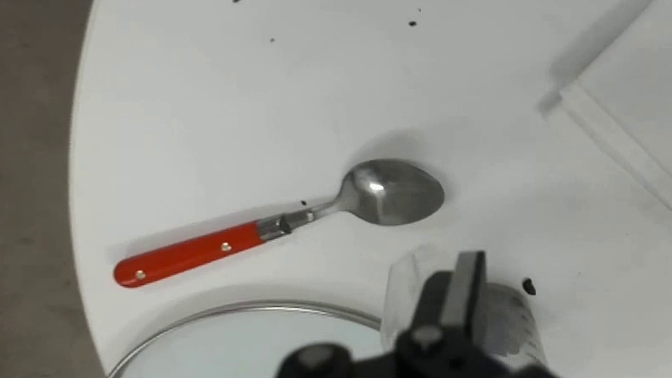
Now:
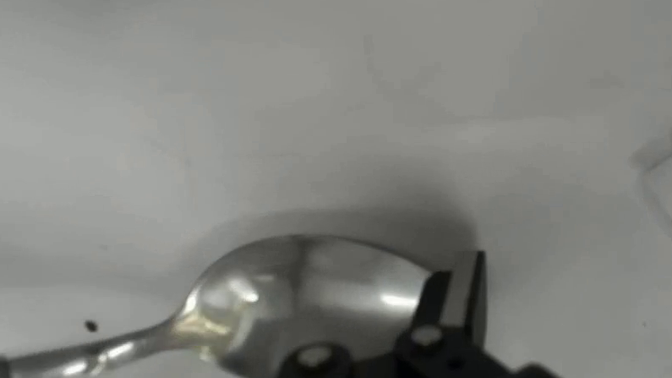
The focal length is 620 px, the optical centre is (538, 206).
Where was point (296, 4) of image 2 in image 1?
[381, 56]
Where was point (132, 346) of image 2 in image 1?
[324, 209]
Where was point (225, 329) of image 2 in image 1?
[369, 202]
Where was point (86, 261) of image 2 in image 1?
[304, 175]
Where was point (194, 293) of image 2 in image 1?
[348, 183]
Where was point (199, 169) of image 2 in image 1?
[347, 131]
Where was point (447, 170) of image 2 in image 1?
[457, 121]
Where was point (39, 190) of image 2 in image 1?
[283, 146]
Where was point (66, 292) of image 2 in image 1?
[297, 188]
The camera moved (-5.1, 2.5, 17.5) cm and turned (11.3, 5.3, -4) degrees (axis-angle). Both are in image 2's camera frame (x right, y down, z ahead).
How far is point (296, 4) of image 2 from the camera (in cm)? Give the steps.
Match in image 1: (381, 56)
Lens distortion: small
With the camera's turn undone = (381, 56) rotated by (-11.3, -5.3, 4) degrees = (331, 166)
Parallax in y = 166 - 4 = 162 px
Pixels from centre = 166 - 206 = -40 px
Depth = (focal length · move down - pixels from centre · move ahead) / parallax = (620 · 2.5 - (-40) · 17.5) / 162 = (1550 - (-700)) / 162 = 2250 / 162 = 13.9 cm
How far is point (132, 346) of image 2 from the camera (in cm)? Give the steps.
Match in image 1: (324, 209)
Lens distortion: small
With the camera's turn undone = (324, 209) rotated by (-11.3, -5.3, 4) degrees = (249, 317)
Parallax in x = 249 - 132 = 117 px
Pixels from centre = 249 - 538 = -289 px
Depth = (focal length · move right - pixels from centre · move ahead) / parallax = (620 · (-5.1) - (-289) · 17.5) / 117 = (-3162 - (-5057.5)) / 117 = 1895.5 / 117 = 16.2 cm
